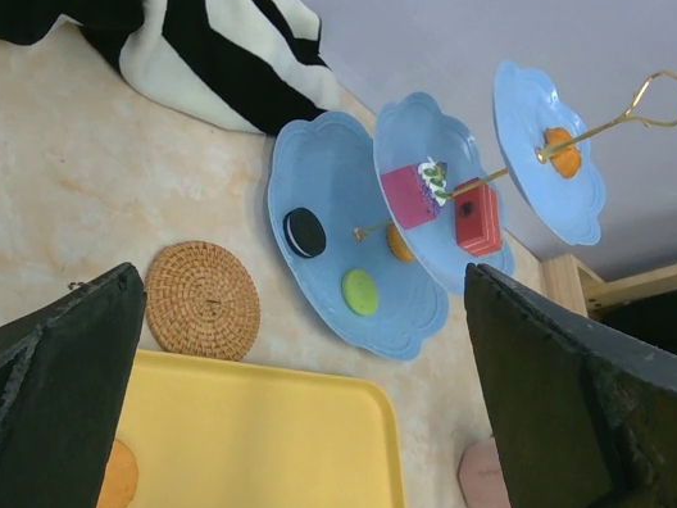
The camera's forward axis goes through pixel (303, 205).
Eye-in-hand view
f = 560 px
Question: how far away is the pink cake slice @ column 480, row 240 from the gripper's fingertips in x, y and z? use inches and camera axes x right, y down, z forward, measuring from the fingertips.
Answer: (6.3, 0.5, 13.7)

